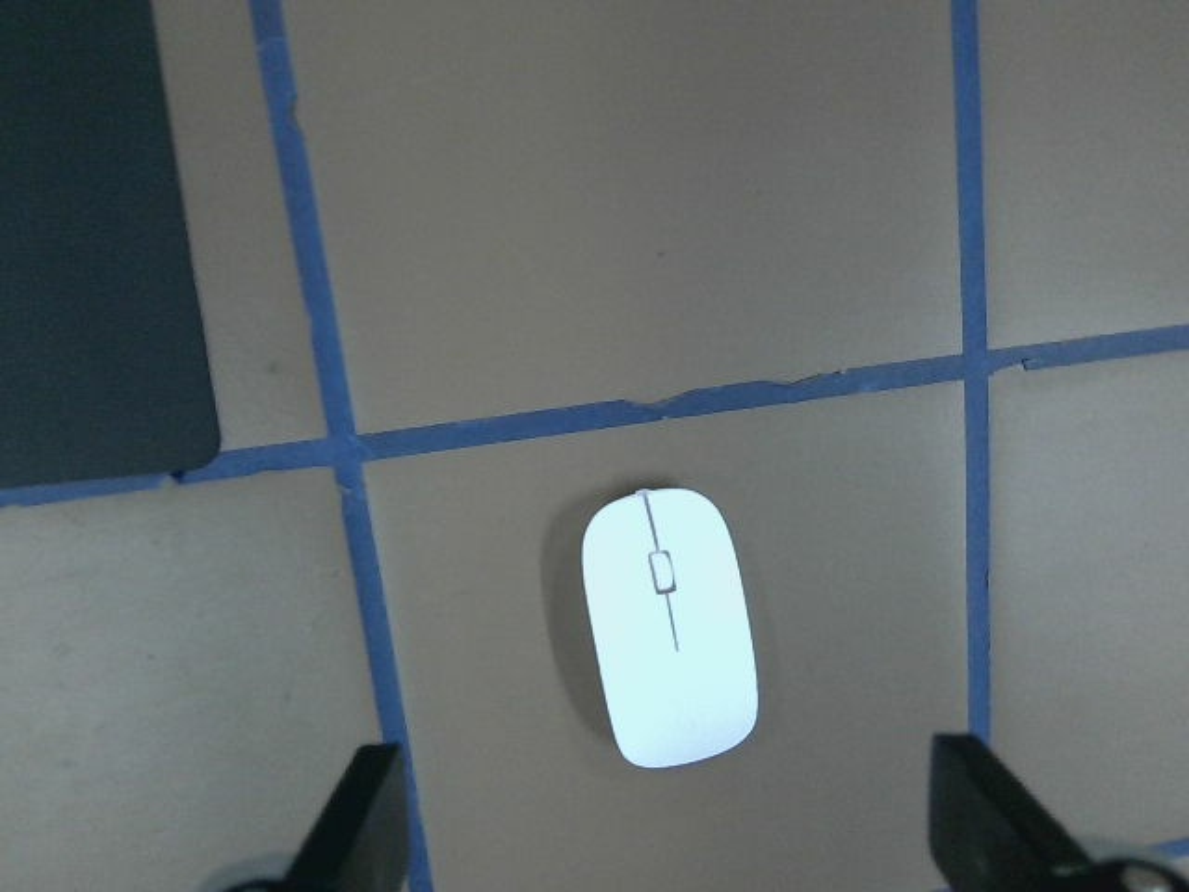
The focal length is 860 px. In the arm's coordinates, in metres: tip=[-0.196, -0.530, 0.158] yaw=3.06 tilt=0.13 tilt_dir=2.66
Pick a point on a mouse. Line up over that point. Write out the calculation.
Mouse: pixel (666, 604)
Where the gripper would land: (577, 528)
Gap right in the image ≈ 0.029 m
Gap up in the image ≈ -0.025 m
Image right, in the arm's axes = (cos(yaw), sin(yaw)) = (cos(3.06), sin(3.06)) = (-0.997, 0.082)
Image up, in the arm's axes = (-sin(yaw), cos(yaw)) = (-0.082, -0.997)
Move = gap right * image right + gap up * image up = 0.029 * (-0.997, 0.082) + (-0.025) * (-0.082, -0.997) = (-0.027, 0.027) m
Target = tip + move = (-0.196, -0.530) + (-0.027, 0.027) = (-0.223, -0.503) m
Distance to move = sqrt((-0.027)^2 + 0.027^2) = 0.038 m
Lined up already (within 0.02 m)? 0.038 >= 0.02, so no
